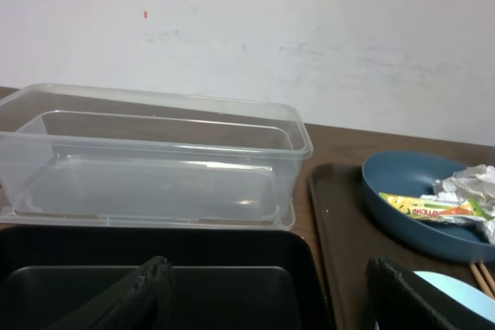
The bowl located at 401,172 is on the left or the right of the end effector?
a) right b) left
a
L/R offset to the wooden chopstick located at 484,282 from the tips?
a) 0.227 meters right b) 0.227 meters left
a
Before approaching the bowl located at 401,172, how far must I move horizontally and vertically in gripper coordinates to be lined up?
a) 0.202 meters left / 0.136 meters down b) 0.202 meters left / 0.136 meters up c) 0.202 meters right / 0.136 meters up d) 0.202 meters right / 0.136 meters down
d
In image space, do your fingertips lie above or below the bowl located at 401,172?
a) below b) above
a
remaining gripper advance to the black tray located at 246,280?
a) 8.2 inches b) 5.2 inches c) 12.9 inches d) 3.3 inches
b
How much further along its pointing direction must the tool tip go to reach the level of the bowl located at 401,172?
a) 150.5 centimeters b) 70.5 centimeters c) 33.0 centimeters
c
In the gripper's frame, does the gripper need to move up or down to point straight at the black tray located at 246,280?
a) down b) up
a
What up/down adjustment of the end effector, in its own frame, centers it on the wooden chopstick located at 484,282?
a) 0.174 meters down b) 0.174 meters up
a
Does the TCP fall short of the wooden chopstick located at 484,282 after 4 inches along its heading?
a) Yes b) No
a
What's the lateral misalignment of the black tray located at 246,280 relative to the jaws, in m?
0.020 meters left
